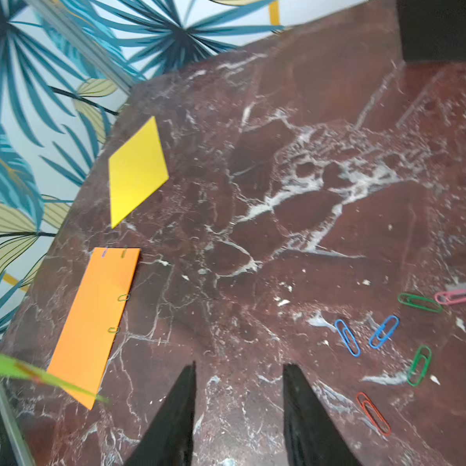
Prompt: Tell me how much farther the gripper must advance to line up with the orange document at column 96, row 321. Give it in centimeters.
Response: 24.6

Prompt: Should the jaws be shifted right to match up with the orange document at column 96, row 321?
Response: no

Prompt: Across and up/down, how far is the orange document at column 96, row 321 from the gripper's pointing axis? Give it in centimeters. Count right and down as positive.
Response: (-22.5, 22.0)

